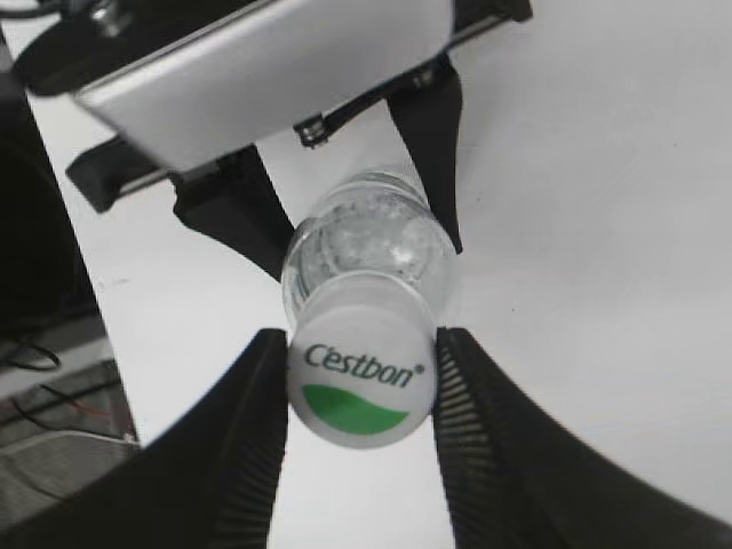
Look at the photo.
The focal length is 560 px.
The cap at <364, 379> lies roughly 1.2 cm from the fingertips.
